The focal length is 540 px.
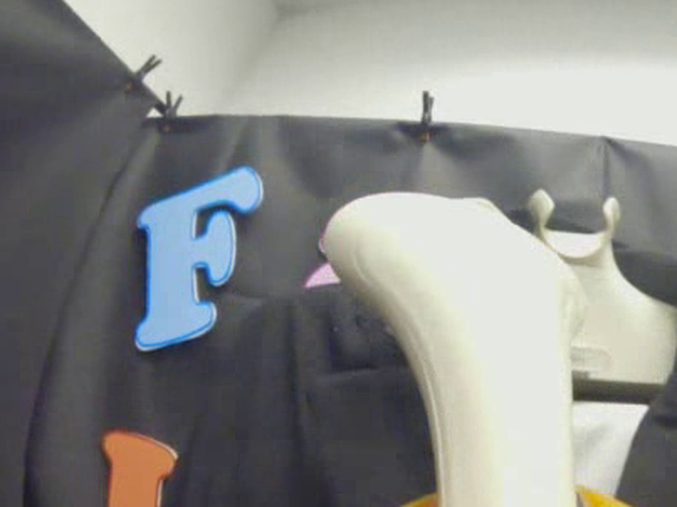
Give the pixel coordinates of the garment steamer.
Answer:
[488, 467]

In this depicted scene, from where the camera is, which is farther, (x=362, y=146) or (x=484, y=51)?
(x=484, y=51)

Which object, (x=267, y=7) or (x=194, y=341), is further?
(x=267, y=7)

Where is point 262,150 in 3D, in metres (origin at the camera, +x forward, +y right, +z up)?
(1.002, -0.151, 0.218)

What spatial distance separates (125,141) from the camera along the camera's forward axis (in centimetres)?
100.5

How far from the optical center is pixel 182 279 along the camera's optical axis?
2.813 ft

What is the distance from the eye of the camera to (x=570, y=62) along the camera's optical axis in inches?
57.44

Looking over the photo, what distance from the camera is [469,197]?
2.908 ft

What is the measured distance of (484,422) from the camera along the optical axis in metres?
0.108

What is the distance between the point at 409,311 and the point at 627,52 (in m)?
1.687

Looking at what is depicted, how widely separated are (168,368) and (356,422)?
2.100 feet

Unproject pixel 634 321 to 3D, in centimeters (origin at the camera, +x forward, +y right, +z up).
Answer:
(24.9, 15.2, -4.1)

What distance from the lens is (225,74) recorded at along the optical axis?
199.7 cm

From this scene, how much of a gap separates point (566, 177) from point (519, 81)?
0.793 m

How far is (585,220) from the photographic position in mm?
296

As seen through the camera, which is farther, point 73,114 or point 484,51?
point 484,51

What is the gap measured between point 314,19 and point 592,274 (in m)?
2.205

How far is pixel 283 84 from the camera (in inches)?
75.31

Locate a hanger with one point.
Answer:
(577, 240)
